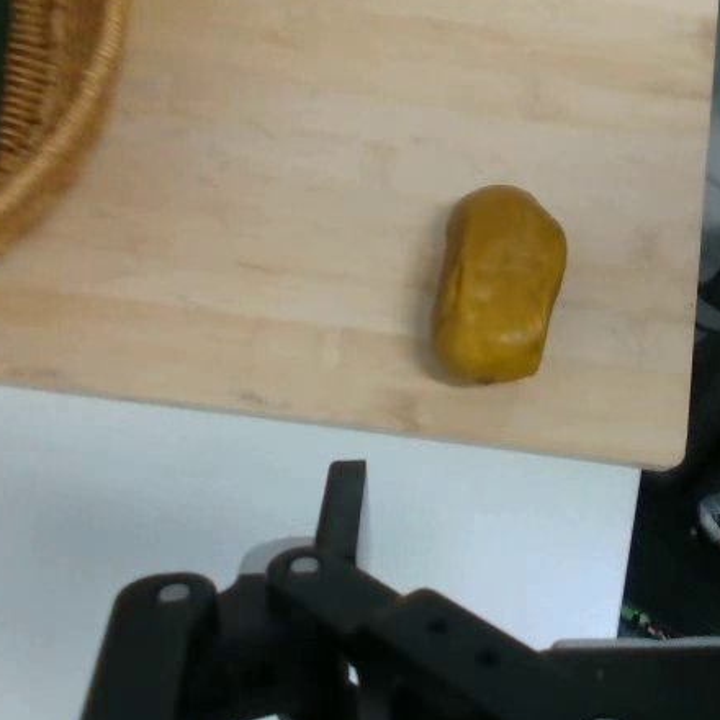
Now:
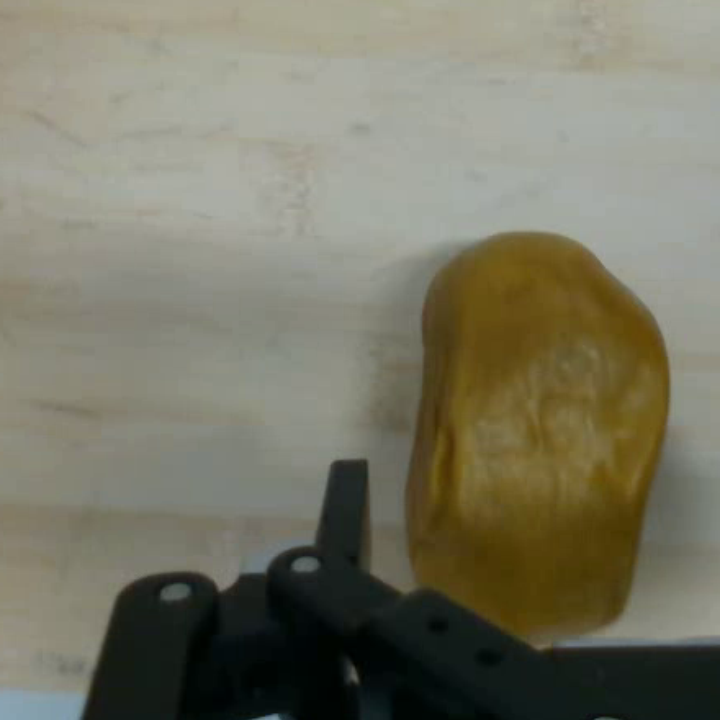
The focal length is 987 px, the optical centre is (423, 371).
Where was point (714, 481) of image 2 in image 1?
[591, 328]
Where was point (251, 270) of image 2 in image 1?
[355, 205]
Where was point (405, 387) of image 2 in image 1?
[432, 269]
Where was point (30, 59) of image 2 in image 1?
[248, 93]
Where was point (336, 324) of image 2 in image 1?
[398, 235]
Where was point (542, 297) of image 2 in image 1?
[506, 208]
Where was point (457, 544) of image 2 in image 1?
[459, 317]
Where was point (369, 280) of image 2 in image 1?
[416, 215]
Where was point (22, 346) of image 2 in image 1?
[234, 234]
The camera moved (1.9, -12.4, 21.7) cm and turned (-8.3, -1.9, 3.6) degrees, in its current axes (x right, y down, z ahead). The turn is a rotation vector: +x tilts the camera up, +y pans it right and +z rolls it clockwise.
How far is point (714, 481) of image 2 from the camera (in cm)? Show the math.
Match in image 1: (591, 328)
Lens distortion: small
Without the rotation = (591, 328) rotated by (8.3, 1.9, -3.6) degrees = (621, 170)
Parallax in y = 170 - 481 = -311 px
Pixels from centre = 170 - 371 = -201 px
Depth = (focal length × move down - pixels from centre × move ahead) / parallax = (987 × (-12.4) - (-201) × 21.7) / (-311) = (-12238.8 - (-4361.7)) / (-311) = -7877.1 / (-311) = 25.3 cm
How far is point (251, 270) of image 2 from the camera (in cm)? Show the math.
Match in image 1: (355, 205)
Lens distortion: small
Without the rotation = (355, 205) rotated by (8.3, 1.9, -3.6) degrees = (371, 58)
Parallax in y = 58 - 270 = -212 px
Pixels from centre = 58 - 371 = -313 px
Depth = (focal length × move down - pixels from centre × move ahead) / parallax = (987 × (-12.4) - (-313) × 21.7) / (-212) = (-12238.8 - (-6792.1)) / (-212) = -5446.7 / (-212) = 25.7 cm
